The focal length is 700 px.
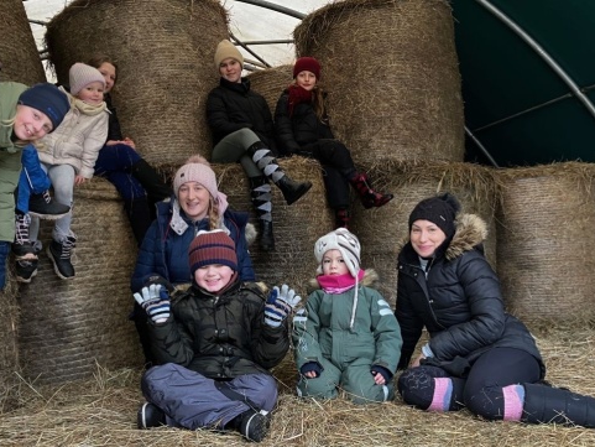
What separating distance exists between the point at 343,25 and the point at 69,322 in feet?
10.1

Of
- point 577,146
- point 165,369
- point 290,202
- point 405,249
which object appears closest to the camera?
point 165,369

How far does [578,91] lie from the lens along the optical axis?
5.78 m

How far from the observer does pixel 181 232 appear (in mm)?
3348

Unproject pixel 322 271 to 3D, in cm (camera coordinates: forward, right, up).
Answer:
(314, 11, -22)

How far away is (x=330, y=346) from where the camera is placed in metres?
3.02

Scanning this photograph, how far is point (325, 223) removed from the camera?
4396mm

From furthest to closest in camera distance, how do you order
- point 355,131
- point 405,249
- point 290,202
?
point 355,131 → point 290,202 → point 405,249

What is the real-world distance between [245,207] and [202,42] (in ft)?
5.11

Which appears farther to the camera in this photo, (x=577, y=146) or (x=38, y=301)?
(x=577, y=146)

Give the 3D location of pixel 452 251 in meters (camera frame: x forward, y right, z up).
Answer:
(2.99, 0.66, -0.12)

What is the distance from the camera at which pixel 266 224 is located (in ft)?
13.5

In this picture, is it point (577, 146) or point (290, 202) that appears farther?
point (577, 146)

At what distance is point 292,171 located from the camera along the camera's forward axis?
422 centimetres

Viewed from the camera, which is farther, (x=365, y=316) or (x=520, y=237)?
(x=520, y=237)

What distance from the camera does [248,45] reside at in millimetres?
8590

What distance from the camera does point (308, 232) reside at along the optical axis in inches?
168

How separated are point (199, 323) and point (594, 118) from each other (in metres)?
4.30

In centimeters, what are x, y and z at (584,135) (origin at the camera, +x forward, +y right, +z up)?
(596, 246, 75)

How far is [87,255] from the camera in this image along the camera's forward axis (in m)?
3.50

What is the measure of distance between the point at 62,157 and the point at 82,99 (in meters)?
0.56

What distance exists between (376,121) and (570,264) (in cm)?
183

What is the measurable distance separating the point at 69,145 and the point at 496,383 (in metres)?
2.36
